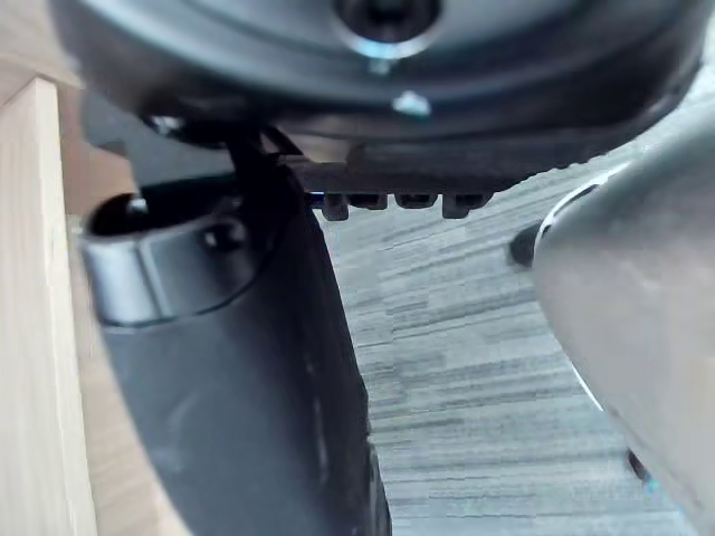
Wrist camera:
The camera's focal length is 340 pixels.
Please identify which of the spot at pixel (344, 510) and the spot at pixel (46, 393) is nearest the camera. Reply in plain English.
=> Of the two, the spot at pixel (344, 510) and the spot at pixel (46, 393), the one nearest the camera is the spot at pixel (344, 510).
Distance of the spot at pixel (399, 139) from the lens? Give it in cm. Roughly is fine. Reply in plain English.
=> In camera coordinates, the spot at pixel (399, 139) has a depth of 5 centimeters.
What's the range from the camera to the spot at pixel (404, 443)? Give it in cm. Roughly is fine. Reply in plain English.
=> Along the camera's viewing axis, the spot at pixel (404, 443) is 66 centimeters out.
Farther one, the spot at pixel (35, 422) or the spot at pixel (408, 334)? Reply in plain English.
=> Of the spot at pixel (35, 422) and the spot at pixel (408, 334), the more remote from the camera is the spot at pixel (408, 334).
Depth to the spot at pixel (516, 212), please. Give it in cm. Roughly is fine. Reply in plain English.
=> The estimated depth of the spot at pixel (516, 212) from the camera is 59 centimeters.
